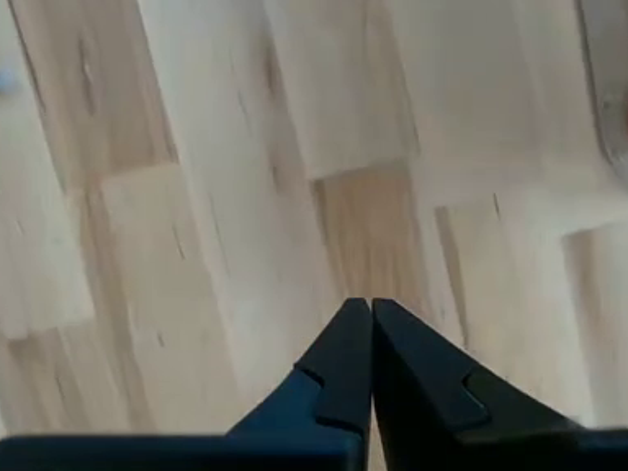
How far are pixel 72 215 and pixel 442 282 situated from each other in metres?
0.140

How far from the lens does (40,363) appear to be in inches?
7.80

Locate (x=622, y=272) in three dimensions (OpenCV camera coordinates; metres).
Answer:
(0.123, 0.015, 0.207)

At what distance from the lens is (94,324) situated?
0.198 metres

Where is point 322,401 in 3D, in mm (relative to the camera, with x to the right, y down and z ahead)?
(1, 20, 63)

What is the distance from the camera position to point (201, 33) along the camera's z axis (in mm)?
190

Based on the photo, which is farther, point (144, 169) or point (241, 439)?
point (144, 169)

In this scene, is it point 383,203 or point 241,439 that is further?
point 383,203

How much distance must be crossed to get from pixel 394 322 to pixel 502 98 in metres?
0.140

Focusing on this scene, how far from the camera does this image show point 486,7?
0.195 meters

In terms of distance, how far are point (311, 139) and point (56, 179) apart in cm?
9.4

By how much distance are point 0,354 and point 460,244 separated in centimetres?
17.6

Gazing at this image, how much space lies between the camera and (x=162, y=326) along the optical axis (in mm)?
199

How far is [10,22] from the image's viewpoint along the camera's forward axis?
0.611 ft

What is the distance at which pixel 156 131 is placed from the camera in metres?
0.193

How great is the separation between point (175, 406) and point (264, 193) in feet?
0.286

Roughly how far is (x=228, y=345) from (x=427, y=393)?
0.145m

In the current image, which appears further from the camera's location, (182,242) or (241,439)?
(182,242)

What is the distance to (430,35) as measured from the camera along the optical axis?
0.195 meters

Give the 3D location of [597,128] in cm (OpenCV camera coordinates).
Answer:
(11.0, -4.2, 20.1)

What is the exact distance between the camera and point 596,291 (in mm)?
207
